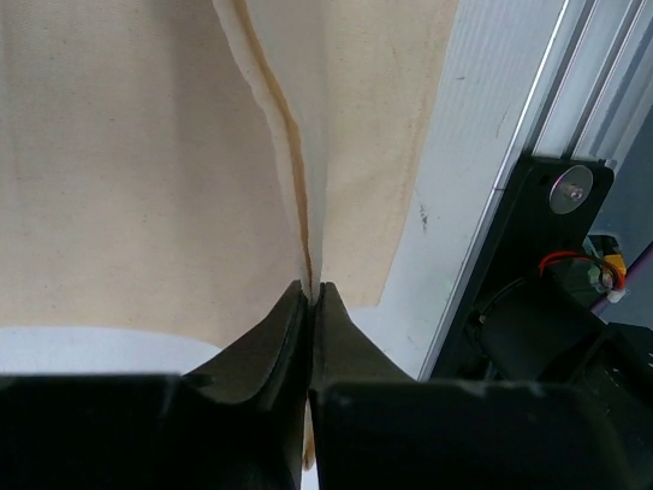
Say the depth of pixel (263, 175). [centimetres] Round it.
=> 20 centimetres
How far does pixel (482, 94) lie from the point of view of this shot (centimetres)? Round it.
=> 22 centimetres
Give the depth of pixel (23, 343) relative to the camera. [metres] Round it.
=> 0.21 metres
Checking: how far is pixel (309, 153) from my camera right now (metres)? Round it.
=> 0.20 metres
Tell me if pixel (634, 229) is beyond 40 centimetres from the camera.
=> No
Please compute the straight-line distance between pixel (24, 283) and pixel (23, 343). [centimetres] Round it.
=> 3 centimetres
